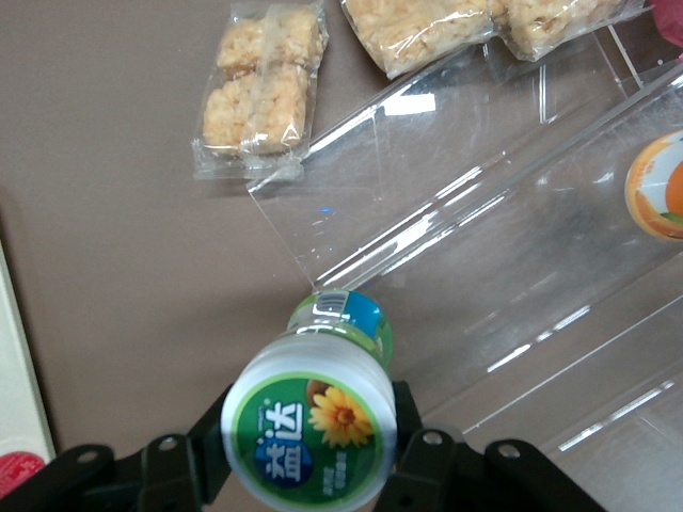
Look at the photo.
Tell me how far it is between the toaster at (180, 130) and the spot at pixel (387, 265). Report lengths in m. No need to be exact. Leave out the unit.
not found

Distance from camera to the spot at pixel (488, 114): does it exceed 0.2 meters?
yes

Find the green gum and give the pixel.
(310, 435)

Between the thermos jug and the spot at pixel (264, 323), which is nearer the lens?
thermos jug not visible

